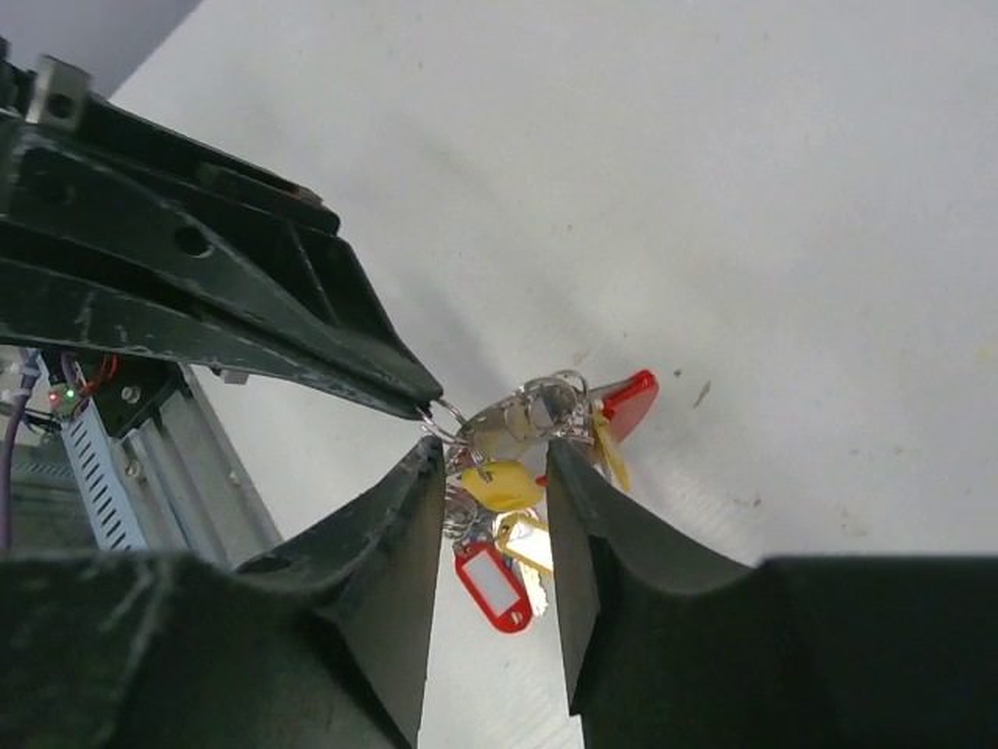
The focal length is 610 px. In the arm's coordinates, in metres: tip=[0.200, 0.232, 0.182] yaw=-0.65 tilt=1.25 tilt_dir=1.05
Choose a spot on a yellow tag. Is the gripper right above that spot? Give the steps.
Yellow tag: at (608, 436)
Where the gripper would land: (622, 524)
Error right in the picture ≈ 0.015 m (measured in the arm's xy plane; from this camera angle, the point appears left of the landing spot)
Error up in the picture ≈ 0.019 m
Picture right, in the arm's axes = (cos(yaw), sin(yaw)) = (cos(-0.65), sin(-0.65)) = (0.796, -0.605)
Picture up, in the arm's axes = (-sin(yaw), cos(yaw)) = (0.605, 0.796)
Move = error right × picture right + error up × picture up = 0.015 × (0.796, -0.605) + 0.019 × (0.605, 0.796) = (0.023, 0.006) m
New position = tip + move = (0.200, 0.232) + (0.023, 0.006) = (0.223, 0.238) m
Length of the move = √(0.023² + 0.006²) = 0.024 m
Lined up (within 0.02 m)? 0.024 ≥ 0.02, so no
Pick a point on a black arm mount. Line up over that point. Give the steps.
Black arm mount: at (150, 245)
Where the gripper would land: (622, 524)
Error right in the picture ≈ -0.085 m
Error up in the picture ≈ 0.054 m
Picture right, in the arm's axes = (cos(yaw), sin(yaw)) = (cos(-0.65), sin(-0.65)) = (0.796, -0.605)
Picture up, in the arm's axes = (-sin(yaw), cos(yaw)) = (0.605, 0.796)
Move = error right × picture right + error up × picture up = -0.085 × (0.796, -0.605) + 0.054 × (0.605, 0.796) = (-0.035, 0.094) m
New position = tip + move = (0.200, 0.232) + (-0.035, 0.094) = (0.165, 0.326) m
Length of the move = √((-0.035)² + 0.094²) = 0.100 m
Lined up before moving (within 0.02 m)? 0.100 ≥ 0.02, so no
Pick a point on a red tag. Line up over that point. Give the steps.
Red tag: at (493, 585)
Where the gripper would land: (622, 524)
Error right in the picture ≈ -0.066 m
Error up in the picture ≈ -0.029 m
Picture right, in the arm's axes = (cos(yaw), sin(yaw)) = (cos(-0.65), sin(-0.65)) = (0.796, -0.605)
Picture up, in the arm's axes = (-sin(yaw), cos(yaw)) = (0.605, 0.796)
Move = error right × picture right + error up × picture up = -0.066 × (0.796, -0.605) + (-0.029) × (0.605, 0.796) = (-0.070, 0.017) m
New position = tip + move = (0.200, 0.232) + (-0.070, 0.017) = (0.130, 0.249) m
Length of the move = √((-0.070)² + 0.017²) = 0.072 m
Lined up before moving (within 0.02 m)? 0.072 ≥ 0.02, so no
